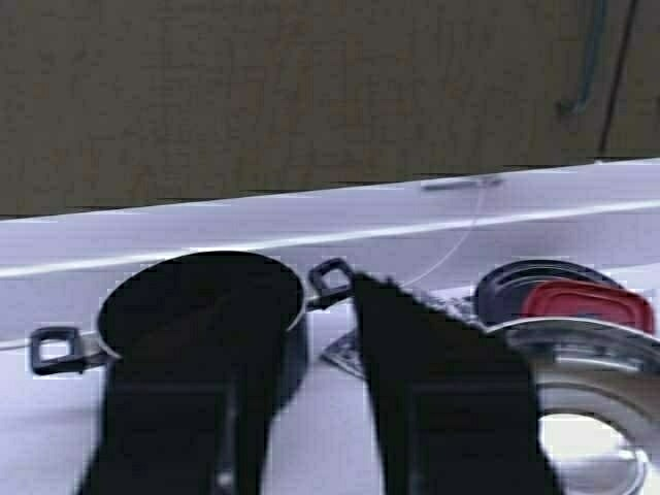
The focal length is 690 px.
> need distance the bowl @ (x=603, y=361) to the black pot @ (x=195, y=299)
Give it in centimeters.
~45.3 centimeters
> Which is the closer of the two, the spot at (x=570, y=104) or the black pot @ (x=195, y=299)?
the spot at (x=570, y=104)
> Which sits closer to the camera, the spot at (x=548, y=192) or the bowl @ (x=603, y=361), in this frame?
the bowl @ (x=603, y=361)
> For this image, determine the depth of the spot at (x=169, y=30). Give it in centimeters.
~38.9 centimeters
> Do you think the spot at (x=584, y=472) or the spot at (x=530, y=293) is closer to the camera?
the spot at (x=584, y=472)
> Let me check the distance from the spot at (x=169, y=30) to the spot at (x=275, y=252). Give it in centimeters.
~44.3 centimeters
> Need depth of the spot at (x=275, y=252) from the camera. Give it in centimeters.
~81.5 centimeters
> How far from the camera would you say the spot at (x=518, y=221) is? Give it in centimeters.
~85.0 centimeters
